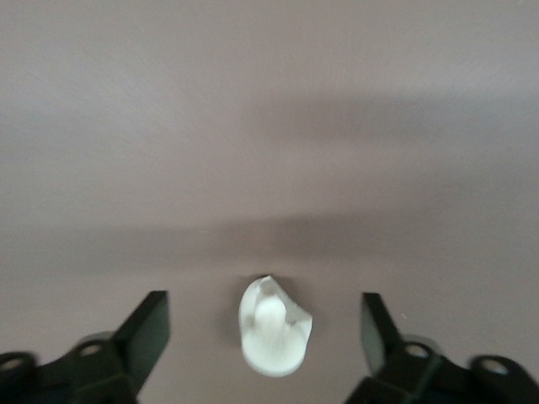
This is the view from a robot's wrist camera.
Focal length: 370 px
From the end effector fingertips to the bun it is 0.081 m.
